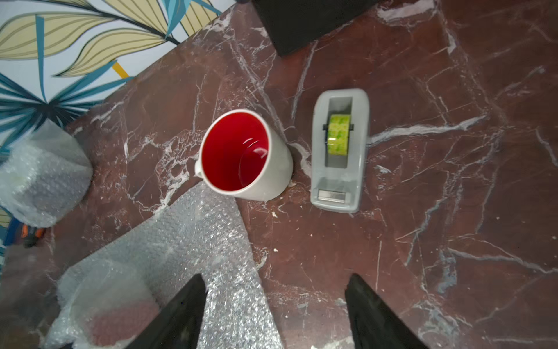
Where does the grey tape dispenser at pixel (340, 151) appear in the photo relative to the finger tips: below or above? above
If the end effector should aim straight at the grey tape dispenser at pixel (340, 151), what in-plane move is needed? right: 6.2 cm, up: 2.0 cm
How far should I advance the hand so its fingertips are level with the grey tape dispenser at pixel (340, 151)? 11.6 cm
